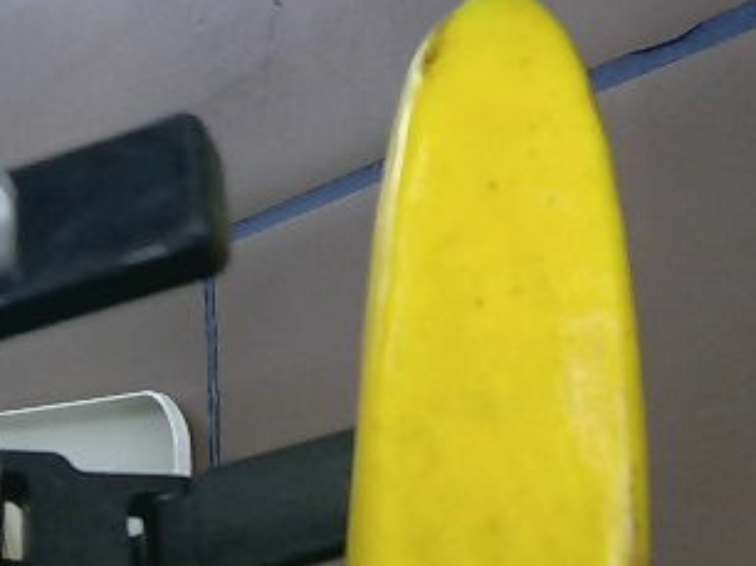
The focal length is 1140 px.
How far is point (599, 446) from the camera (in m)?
0.122
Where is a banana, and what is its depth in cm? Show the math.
Position in the image: (502, 441)
Edges: (356, 437), (646, 437)
Size in the image = 646 − 356 = 290 px
True size ≈ 3.2 cm
Distance = focal length × true size / size in the image = 1140 × 3.2 / 290 = 12.6 cm
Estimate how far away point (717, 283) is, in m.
0.382
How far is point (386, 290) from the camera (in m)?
0.133
